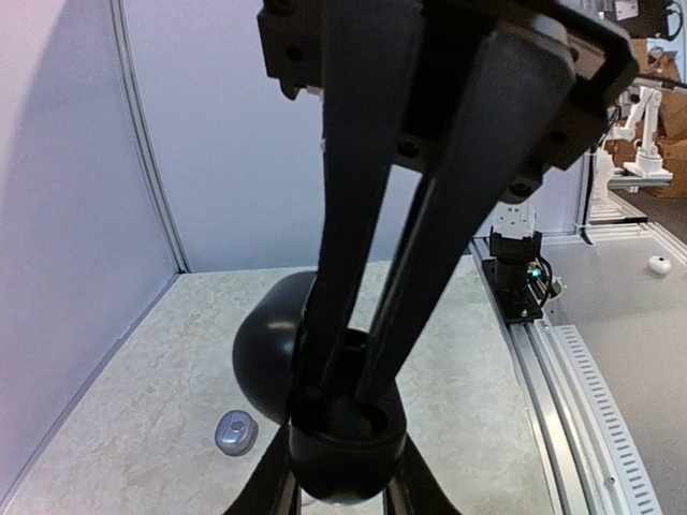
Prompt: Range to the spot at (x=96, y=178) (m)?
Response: 0.640

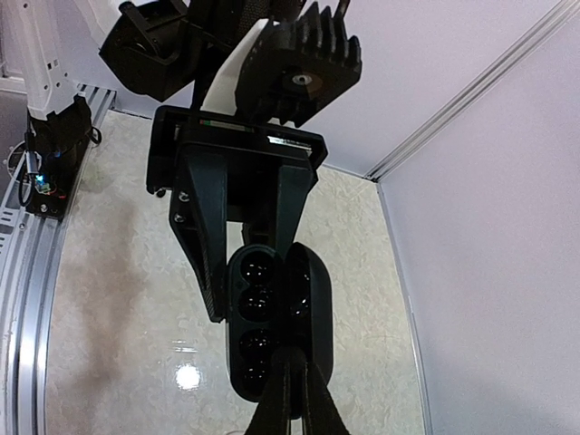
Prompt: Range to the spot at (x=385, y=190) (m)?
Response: 0.866

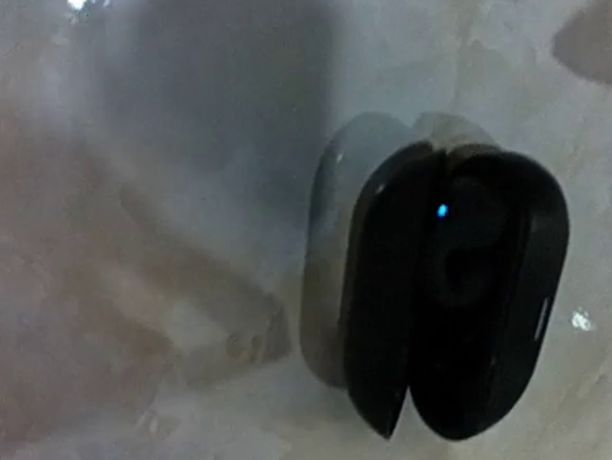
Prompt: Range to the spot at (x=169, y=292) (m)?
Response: 0.112

